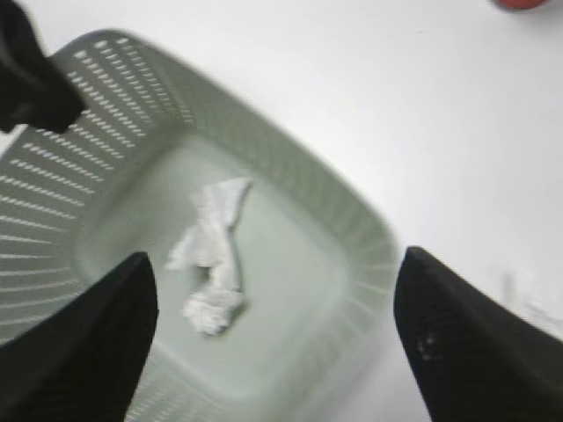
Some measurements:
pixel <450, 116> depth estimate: 325 mm
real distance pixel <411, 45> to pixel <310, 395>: 272 mm
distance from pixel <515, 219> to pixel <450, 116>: 87 mm
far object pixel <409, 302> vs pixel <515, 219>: pixel <515, 219>
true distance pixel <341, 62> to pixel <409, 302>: 274 mm
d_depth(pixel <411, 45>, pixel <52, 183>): 86 mm
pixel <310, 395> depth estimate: 297 mm
